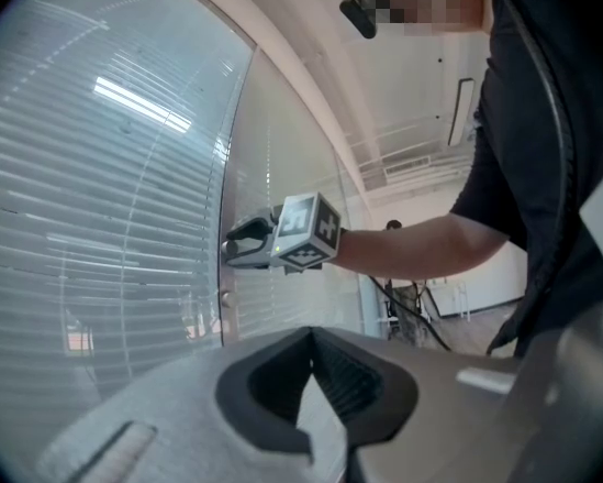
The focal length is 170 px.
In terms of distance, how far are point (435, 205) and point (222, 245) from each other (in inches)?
154.43

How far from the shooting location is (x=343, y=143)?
214.0 cm

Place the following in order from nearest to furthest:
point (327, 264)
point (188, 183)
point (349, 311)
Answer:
point (188, 183)
point (327, 264)
point (349, 311)

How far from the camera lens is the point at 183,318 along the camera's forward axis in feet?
0.715

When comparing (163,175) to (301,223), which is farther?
(163,175)

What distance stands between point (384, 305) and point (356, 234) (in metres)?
2.028

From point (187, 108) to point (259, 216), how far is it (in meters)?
0.323

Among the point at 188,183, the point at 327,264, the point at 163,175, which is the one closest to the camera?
the point at 163,175

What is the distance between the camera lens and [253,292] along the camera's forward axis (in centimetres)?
34.8

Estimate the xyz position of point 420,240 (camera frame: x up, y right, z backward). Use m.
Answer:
(0.003, 0.185, -0.227)

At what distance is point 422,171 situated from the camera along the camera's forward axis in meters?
2.491

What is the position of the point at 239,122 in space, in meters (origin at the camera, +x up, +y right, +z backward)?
(0.356, -0.183, -0.420)

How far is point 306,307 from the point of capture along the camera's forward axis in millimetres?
518

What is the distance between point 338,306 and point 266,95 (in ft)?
3.359

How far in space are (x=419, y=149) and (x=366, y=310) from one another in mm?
3259

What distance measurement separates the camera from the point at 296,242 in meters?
0.184

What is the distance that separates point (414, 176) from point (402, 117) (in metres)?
1.056

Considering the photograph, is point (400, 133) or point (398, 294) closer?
point (398, 294)

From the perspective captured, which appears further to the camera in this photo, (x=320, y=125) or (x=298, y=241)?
(x=320, y=125)

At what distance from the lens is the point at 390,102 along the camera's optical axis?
71.78 inches

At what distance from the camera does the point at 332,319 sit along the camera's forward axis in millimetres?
661

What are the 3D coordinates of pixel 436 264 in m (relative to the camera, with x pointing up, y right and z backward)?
(-0.037, 0.220, -0.225)

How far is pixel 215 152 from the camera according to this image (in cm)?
33.5
